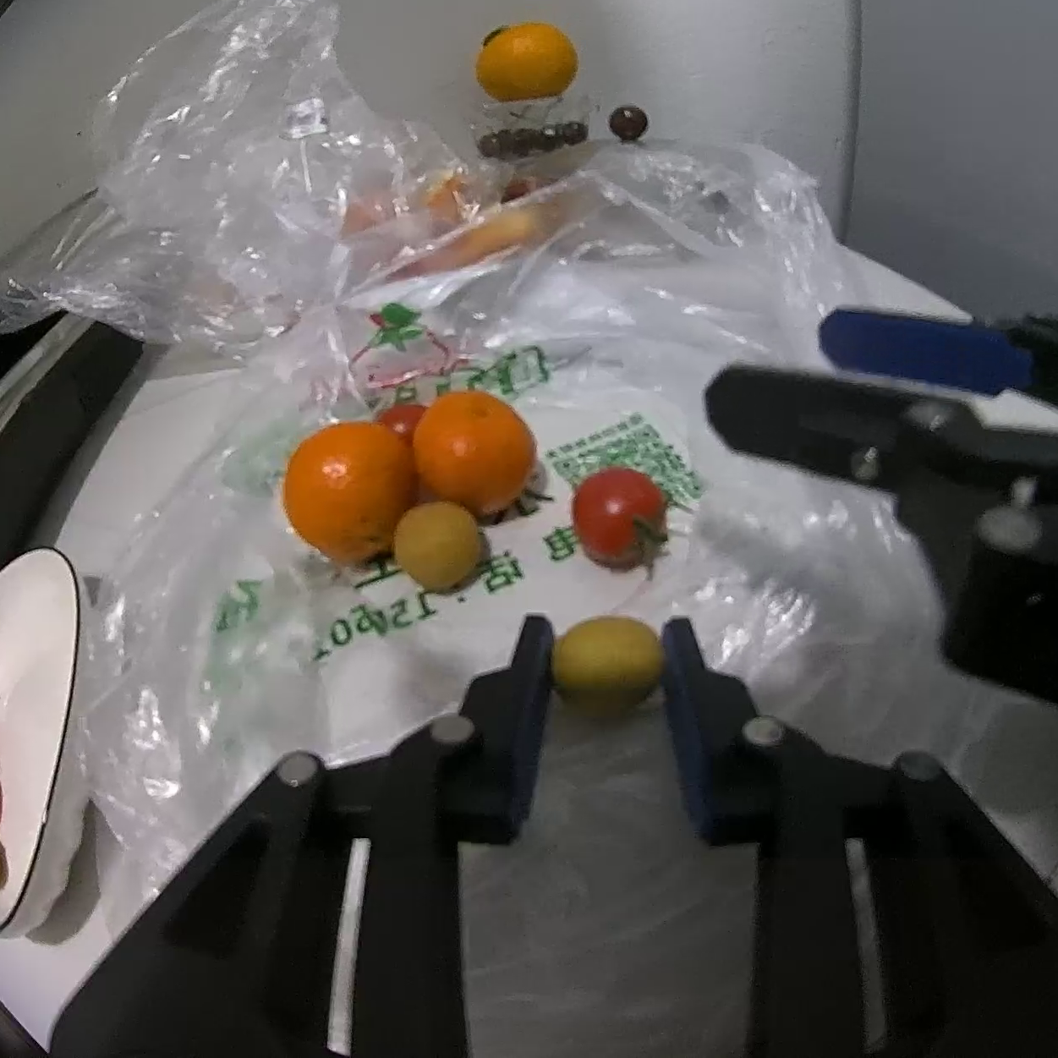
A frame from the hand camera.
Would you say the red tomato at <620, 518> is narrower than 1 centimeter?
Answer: No.
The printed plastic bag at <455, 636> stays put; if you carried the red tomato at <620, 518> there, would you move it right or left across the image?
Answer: Left.
